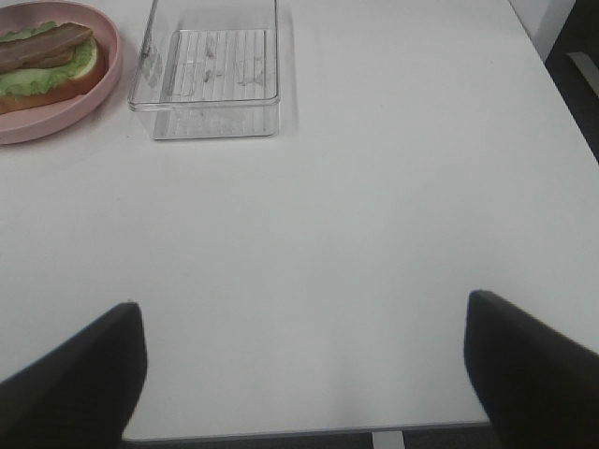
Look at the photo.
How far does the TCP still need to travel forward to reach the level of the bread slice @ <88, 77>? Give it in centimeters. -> Roughly 39 cm
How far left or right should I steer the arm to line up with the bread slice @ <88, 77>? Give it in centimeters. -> 20 cm left
